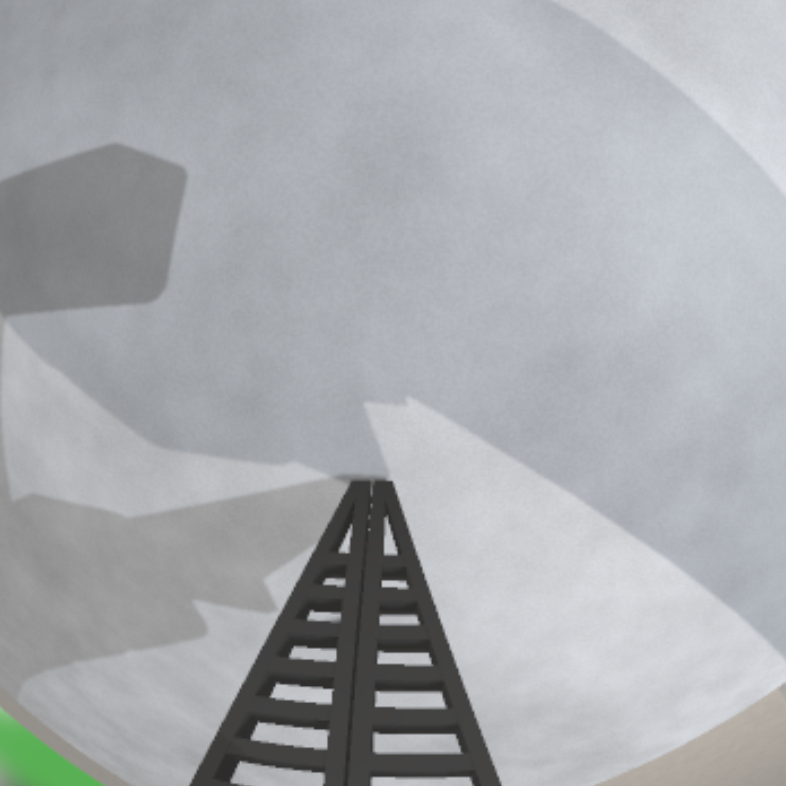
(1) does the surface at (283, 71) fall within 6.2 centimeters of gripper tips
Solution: No.
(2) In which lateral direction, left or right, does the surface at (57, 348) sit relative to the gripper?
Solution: left
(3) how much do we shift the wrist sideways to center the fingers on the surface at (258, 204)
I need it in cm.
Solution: left by 2.5
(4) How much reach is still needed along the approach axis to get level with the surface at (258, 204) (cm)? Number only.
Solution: 2.2
